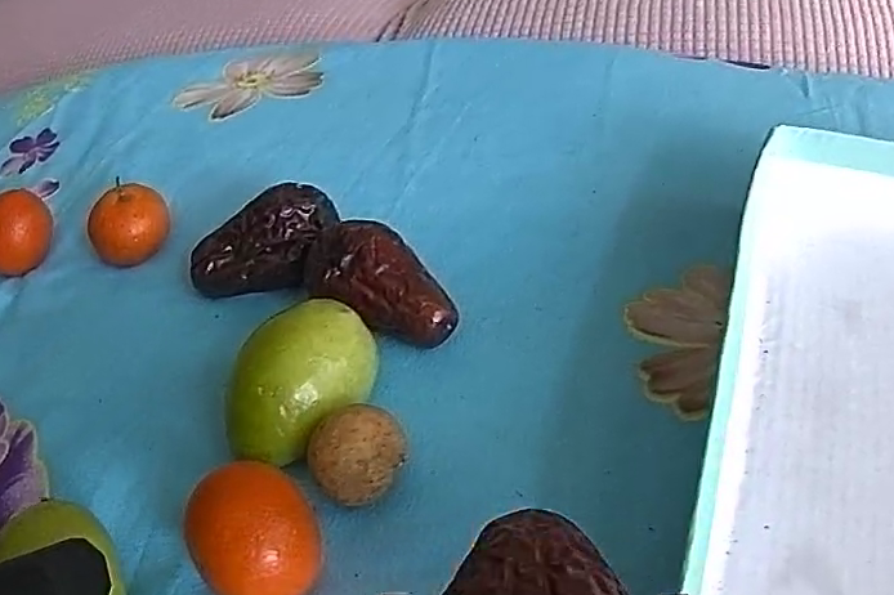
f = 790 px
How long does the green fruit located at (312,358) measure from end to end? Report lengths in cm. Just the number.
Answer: 4.8
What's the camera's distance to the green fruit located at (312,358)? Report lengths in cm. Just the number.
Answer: 20.2
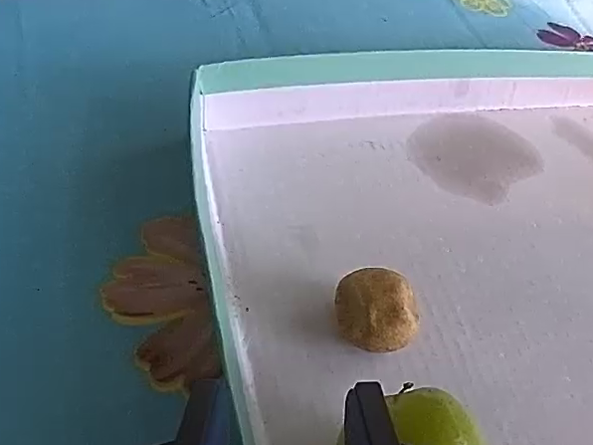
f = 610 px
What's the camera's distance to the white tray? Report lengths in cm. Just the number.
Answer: 22.7
